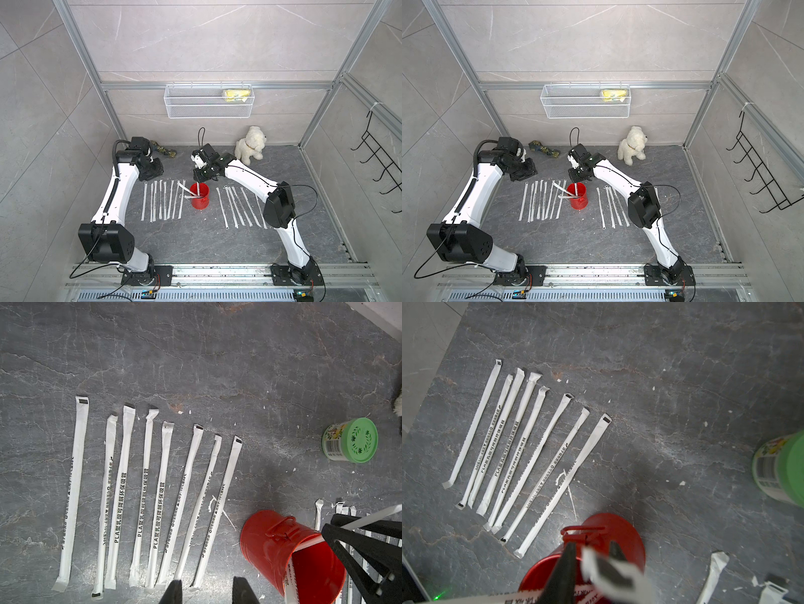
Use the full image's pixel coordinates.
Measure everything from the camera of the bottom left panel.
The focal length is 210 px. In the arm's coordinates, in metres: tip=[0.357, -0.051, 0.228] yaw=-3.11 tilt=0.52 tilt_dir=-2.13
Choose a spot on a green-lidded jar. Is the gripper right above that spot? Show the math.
Green-lidded jar: pixel (352, 444)
Spot straight below the gripper: (163, 507)
Gap right in the image ~ 0.290 m
Gap up in the image ~ 0.089 m
Image right, in the arm's axes = (cos(yaw), sin(yaw)) = (cos(-3.11), sin(-3.11)) = (-1.000, -0.032)
Image up, in the arm's axes = (-sin(yaw), cos(yaw)) = (0.032, -1.000)
Move = gap right * image right + gap up * image up = 0.290 * (-1.000, -0.032) + 0.089 * (0.032, -1.000) = (-0.287, -0.098) m
Target = tip + move = (0.357, -0.051) + (-0.287, -0.098) = (0.070, -0.149) m
Length of the move = sqrt((-0.287)**2 + (-0.098)**2) = 0.303 m
Lined up (within 0.02 m)? 0.303 >= 0.02, so no
